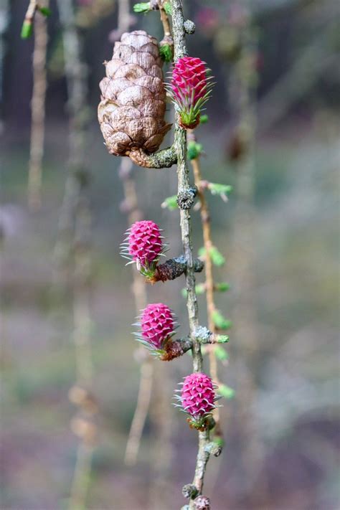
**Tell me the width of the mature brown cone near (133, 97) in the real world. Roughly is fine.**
around 16mm

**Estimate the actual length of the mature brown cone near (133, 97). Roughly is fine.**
around 32mm

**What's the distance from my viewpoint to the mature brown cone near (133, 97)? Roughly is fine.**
around 216mm

